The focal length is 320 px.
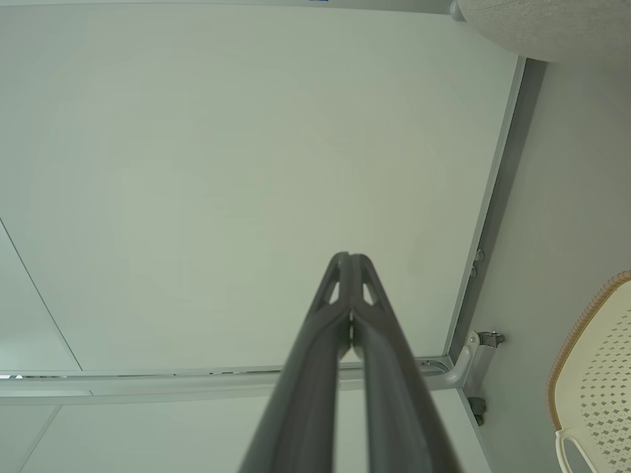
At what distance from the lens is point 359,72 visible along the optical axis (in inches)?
25.00

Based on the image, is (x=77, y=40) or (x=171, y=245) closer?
(x=77, y=40)

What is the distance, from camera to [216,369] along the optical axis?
41.23 inches

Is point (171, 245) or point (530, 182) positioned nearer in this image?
point (530, 182)

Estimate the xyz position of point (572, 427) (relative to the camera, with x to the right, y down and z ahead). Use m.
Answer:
(0.365, 0.273, 0.421)

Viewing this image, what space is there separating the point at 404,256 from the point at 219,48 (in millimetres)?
632

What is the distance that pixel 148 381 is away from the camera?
96.0 centimetres

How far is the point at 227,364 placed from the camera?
1035mm

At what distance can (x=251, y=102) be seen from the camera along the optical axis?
2.189 ft

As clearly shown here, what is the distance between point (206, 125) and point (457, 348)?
97.8 centimetres

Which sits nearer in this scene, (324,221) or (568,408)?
(568,408)

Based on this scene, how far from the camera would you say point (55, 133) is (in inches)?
27.08

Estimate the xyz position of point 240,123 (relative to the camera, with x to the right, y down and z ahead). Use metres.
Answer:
(-0.156, -0.238, 0.686)

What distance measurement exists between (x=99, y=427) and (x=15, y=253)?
48.6 centimetres

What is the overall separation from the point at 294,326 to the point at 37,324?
0.721 metres

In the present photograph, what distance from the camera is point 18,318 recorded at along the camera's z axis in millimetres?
921

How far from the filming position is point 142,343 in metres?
0.993

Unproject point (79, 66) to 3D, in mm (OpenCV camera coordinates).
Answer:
(-453, -326, 629)

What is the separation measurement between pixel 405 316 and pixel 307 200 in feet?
1.559

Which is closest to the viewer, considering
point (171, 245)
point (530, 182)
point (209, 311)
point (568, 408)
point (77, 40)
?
point (568, 408)

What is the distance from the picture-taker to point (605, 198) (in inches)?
19.78

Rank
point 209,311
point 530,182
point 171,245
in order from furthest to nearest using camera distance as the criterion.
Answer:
point 209,311 → point 171,245 → point 530,182

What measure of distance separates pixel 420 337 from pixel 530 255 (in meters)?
0.438
